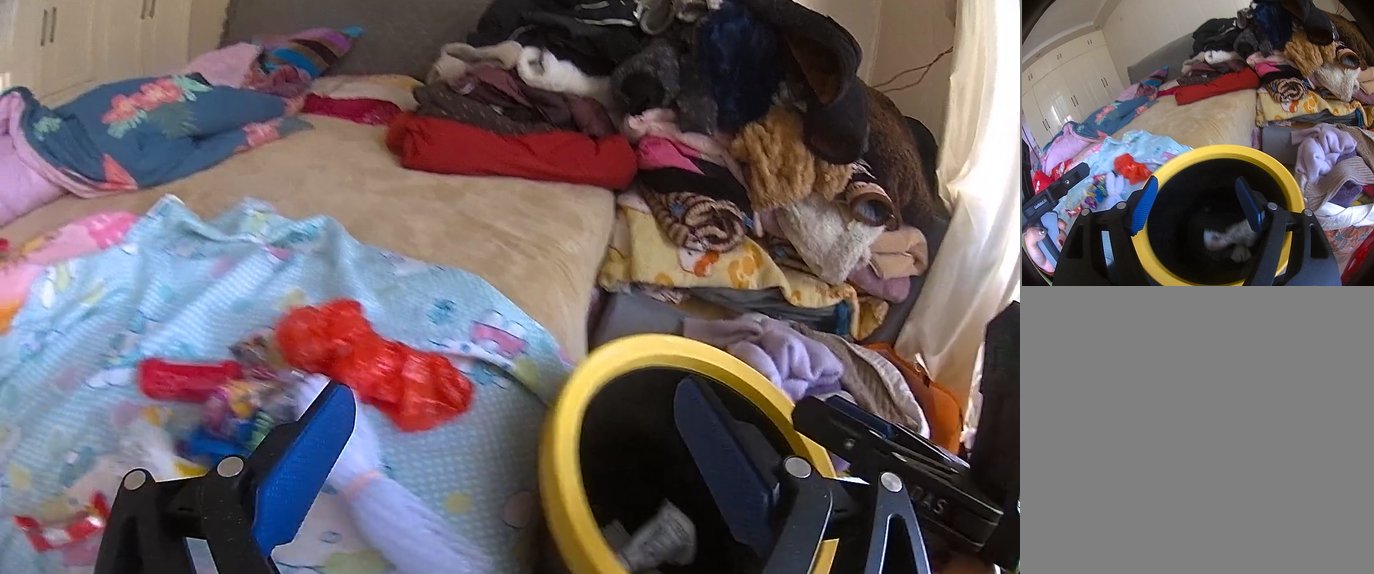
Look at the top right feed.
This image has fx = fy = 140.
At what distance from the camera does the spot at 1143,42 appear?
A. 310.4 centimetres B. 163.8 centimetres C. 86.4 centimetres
B.
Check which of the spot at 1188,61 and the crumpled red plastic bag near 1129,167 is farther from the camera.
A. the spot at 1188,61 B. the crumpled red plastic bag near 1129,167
A.
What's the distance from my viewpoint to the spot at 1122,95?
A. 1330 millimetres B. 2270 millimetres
A.
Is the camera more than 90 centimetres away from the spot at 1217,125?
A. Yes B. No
B.
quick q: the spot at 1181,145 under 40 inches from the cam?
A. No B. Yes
B.
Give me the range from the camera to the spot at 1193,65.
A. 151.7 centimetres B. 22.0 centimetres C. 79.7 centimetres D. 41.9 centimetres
C.
